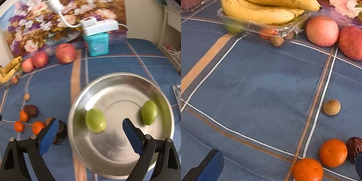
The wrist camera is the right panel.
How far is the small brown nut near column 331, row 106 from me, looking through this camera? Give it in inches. 8.7 in.
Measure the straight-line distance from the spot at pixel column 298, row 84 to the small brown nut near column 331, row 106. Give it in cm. 6.7 cm.
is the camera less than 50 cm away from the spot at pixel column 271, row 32 Yep.
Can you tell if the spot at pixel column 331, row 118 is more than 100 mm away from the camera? Yep.
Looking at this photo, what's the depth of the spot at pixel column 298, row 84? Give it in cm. 25.9 cm.
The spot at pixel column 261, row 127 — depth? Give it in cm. 21.6 cm.
